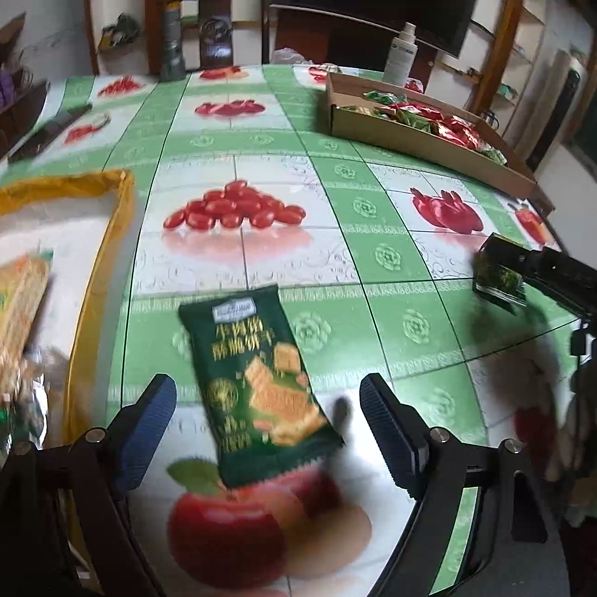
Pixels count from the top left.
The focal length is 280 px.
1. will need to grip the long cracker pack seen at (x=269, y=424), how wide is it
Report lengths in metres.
about 0.05 metres
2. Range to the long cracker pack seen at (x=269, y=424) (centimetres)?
about 11 centimetres
